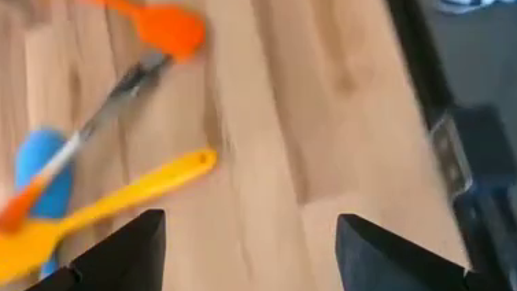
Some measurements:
If a tool sits on the right side of the orange spatula at [169, 28] in the camera's view and pushes it sideways, will the orange spatula at [169, 28] move away from the gripper? Yes.
Should a hand pushing the slim metal utensil at [110, 103] toward the gripper rest on its left side, camera's view? Yes.
